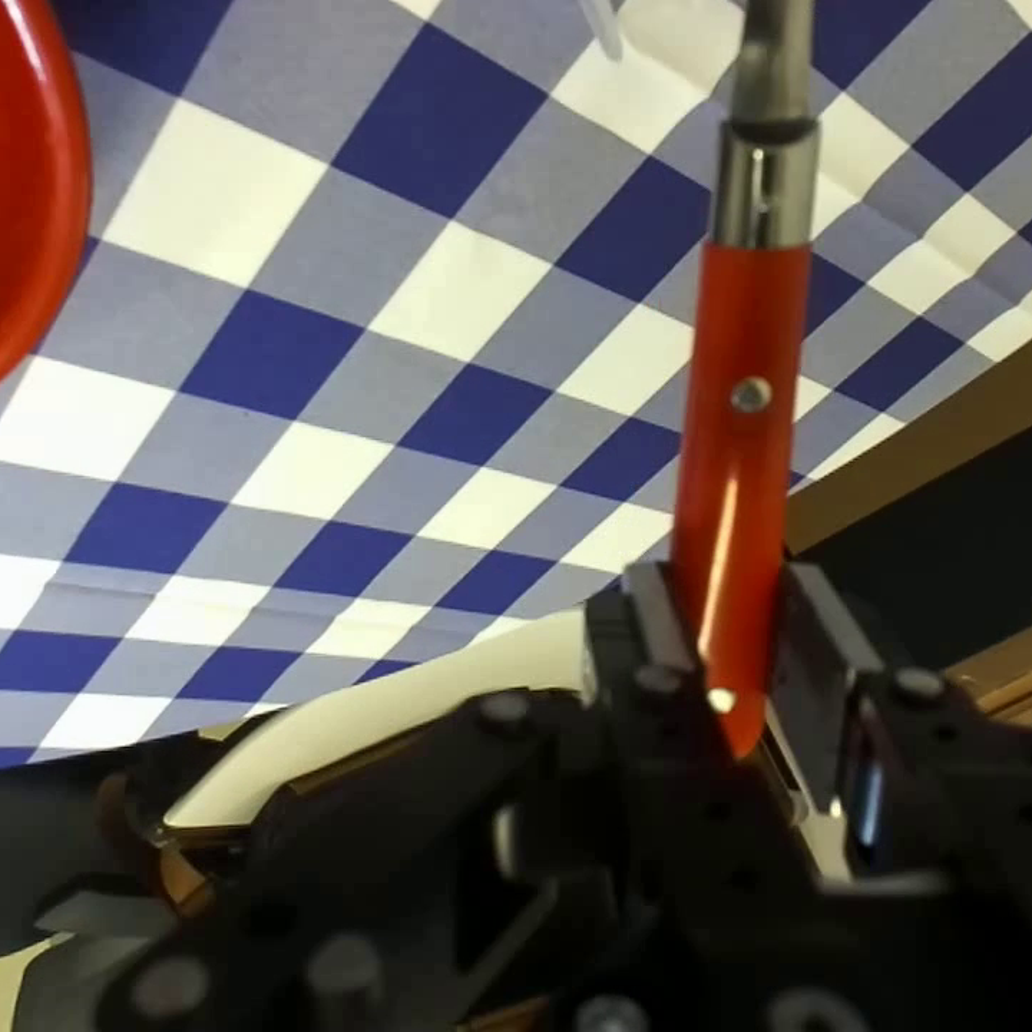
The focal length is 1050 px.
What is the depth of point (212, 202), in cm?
26.2
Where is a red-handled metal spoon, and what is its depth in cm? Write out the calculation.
Position in the image: (748, 344)
Edge pixels: (689, 369), (798, 380)
Span in pixels = √((798 − 689)² + (380 − 369)²) = 110 px
Physical span ≈ 1.5 cm
Distance = focal length × physical span ÷ span in pixels = 1050 × 1.5 ÷ 110 = 14.3 cm
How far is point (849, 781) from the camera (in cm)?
13.1
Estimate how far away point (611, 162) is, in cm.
29.1
